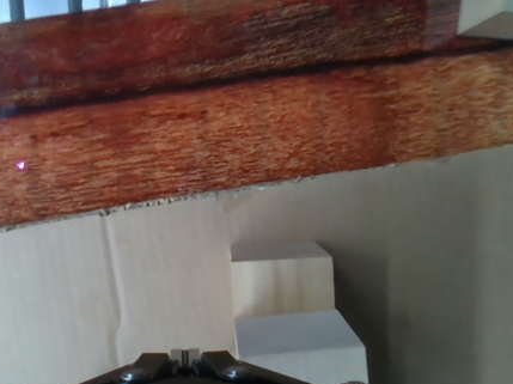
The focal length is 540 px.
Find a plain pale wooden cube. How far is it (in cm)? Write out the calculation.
Position in the image: (282, 282)
Edges: (231, 281), (331, 275)
Size in the image = √((331 - 231)² + (281 - 275)²) = 100 px
Actual size ≈ 5.7 cm
Depth = focal length × actual size / size in the image = 540 × 5.7 / 100 = 30.8 cm
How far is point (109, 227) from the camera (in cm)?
37.5
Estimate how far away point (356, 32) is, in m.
0.362
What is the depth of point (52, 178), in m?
0.378
